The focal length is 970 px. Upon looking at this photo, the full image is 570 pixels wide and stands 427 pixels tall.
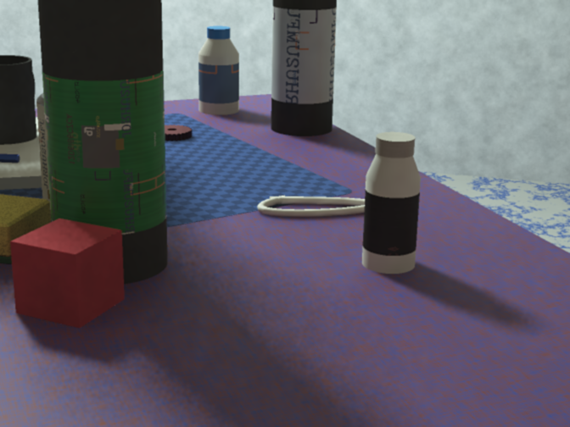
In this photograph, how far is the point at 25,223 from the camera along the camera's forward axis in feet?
2.55

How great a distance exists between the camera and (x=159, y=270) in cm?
75.0

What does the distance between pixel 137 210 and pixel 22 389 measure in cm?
18.2

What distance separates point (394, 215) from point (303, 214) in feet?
0.50

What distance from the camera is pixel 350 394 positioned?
57.8 centimetres

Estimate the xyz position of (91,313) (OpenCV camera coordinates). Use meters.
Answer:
(-0.133, 0.069, 0.667)

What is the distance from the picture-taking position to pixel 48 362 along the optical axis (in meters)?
0.61

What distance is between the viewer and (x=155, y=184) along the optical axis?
0.73 m

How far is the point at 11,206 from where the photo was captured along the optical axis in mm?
793

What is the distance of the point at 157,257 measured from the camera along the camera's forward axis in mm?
745

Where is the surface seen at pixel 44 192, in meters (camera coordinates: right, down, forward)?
(-0.211, -0.018, 0.854)

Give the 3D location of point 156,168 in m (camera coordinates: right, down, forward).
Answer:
(-0.096, -0.034, 0.723)

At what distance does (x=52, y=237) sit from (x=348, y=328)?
213mm

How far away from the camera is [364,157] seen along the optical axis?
3.547ft

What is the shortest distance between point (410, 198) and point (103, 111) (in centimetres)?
23.9

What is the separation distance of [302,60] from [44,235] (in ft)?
1.75

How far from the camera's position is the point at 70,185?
0.71 meters

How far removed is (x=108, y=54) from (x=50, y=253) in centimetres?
14.3
